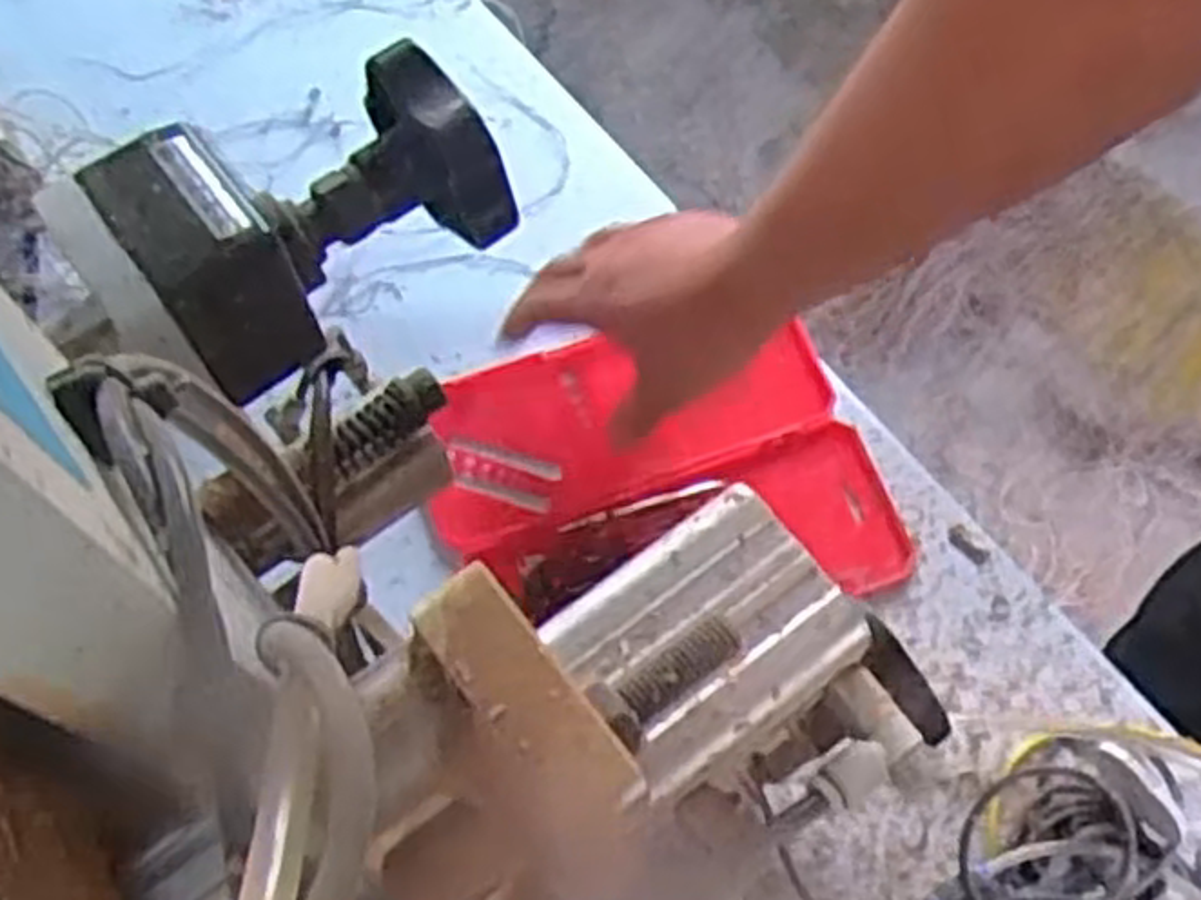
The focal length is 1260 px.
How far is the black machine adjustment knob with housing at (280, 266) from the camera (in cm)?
33.1
